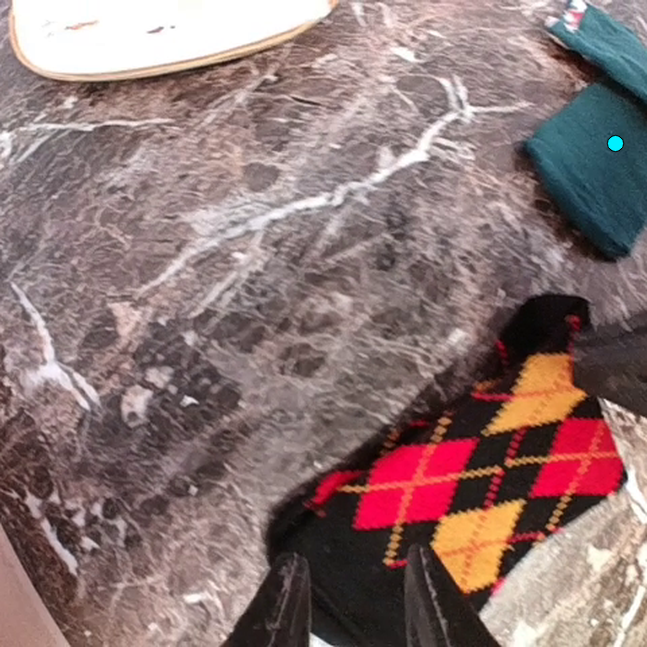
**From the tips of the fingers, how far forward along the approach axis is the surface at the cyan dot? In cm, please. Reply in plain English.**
It's 19.4 cm.

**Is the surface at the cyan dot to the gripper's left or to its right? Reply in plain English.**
The surface at the cyan dot? right.

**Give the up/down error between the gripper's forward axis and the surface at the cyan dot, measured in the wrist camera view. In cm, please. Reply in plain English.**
Around 9.0 cm up, I think.

